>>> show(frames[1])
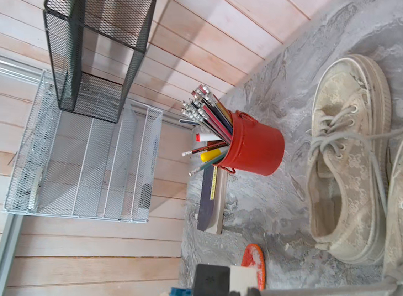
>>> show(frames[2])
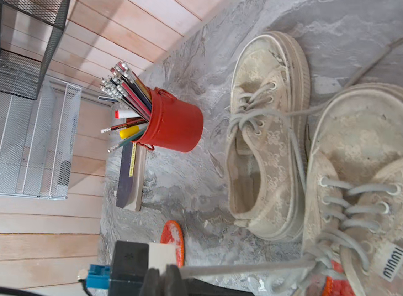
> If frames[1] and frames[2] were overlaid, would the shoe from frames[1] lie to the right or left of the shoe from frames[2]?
right
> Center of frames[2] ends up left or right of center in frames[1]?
right
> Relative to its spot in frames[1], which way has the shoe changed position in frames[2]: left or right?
left
